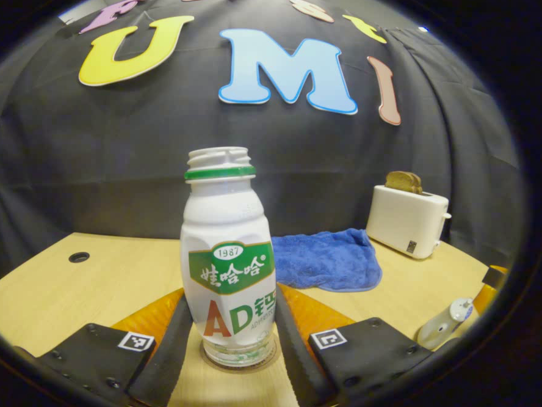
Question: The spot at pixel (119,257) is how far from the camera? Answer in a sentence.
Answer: Looking through the camera, the spot at pixel (119,257) is about 13.2 in away.

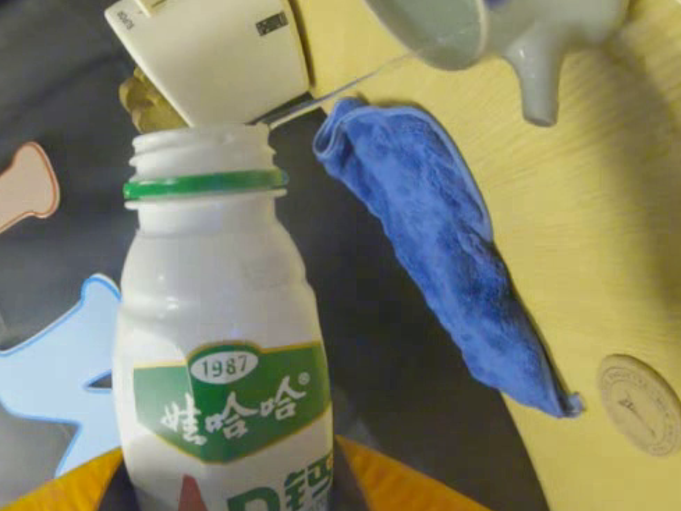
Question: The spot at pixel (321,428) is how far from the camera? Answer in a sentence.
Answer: Looking through the camera, the spot at pixel (321,428) is about 4.3 in away.

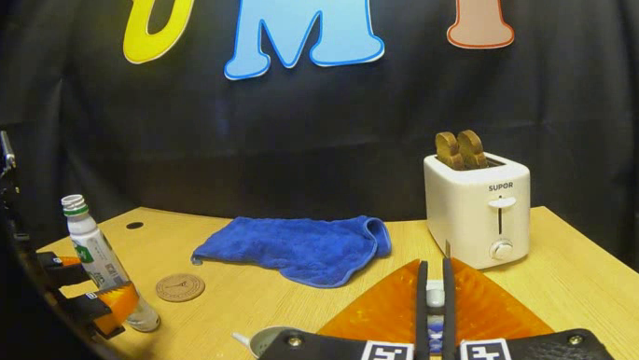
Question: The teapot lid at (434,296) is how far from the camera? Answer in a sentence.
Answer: Looking through the camera, the teapot lid at (434,296) is about 4.2 in away.

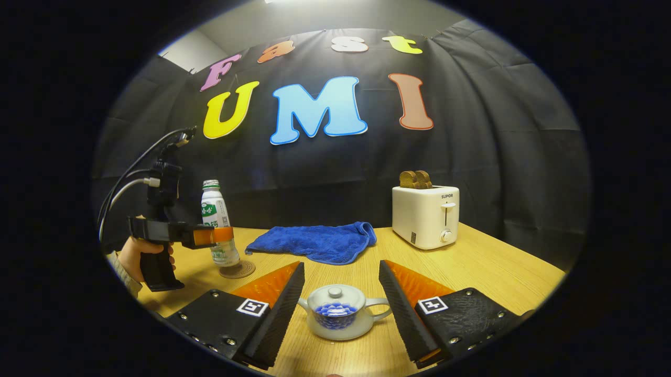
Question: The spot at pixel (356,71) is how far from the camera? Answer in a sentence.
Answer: Looking through the camera, the spot at pixel (356,71) is about 21.8 in away.

